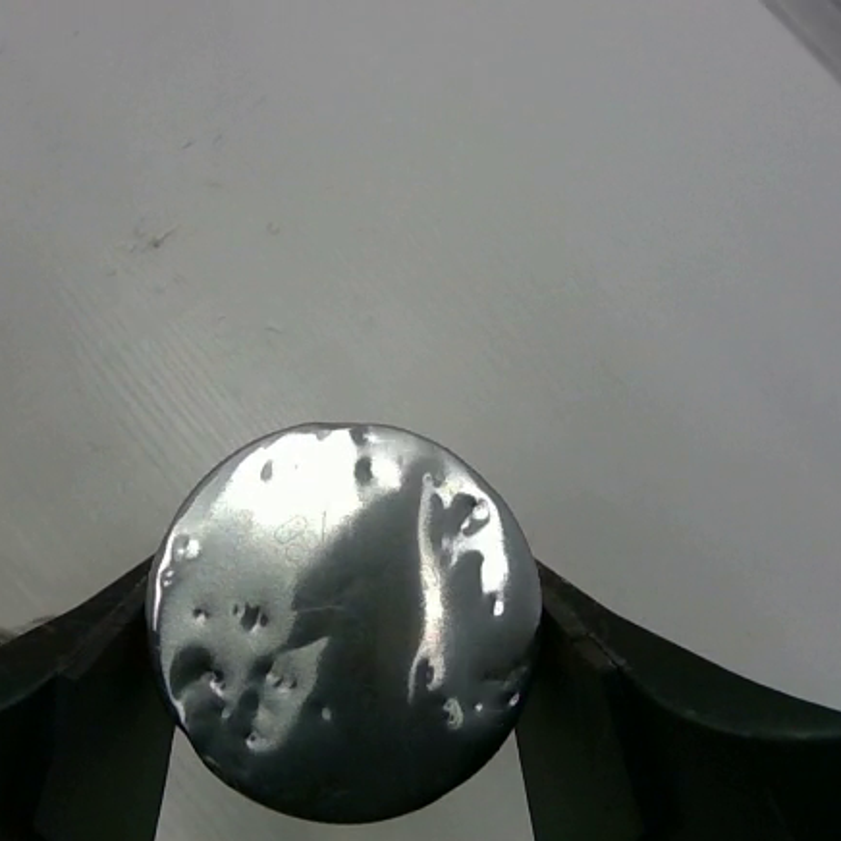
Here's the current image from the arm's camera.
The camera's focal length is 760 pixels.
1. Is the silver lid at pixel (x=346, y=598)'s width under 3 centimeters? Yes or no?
no
